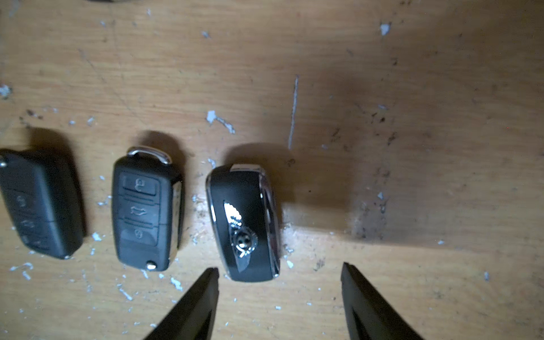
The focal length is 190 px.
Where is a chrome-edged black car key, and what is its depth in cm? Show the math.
Pixel: (244, 224)
Edge pixels: (234, 164), (256, 282)
Apparent span = √((256 − 234)² + (282 − 164)²) = 120 px
Physical span ≈ 6.3 cm
Depth = focal length × physical span ÷ apparent span = 190 × 6.3 ÷ 120 = 10.0 cm
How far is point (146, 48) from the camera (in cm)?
9.1
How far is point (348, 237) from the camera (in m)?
0.109
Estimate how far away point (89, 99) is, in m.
0.100
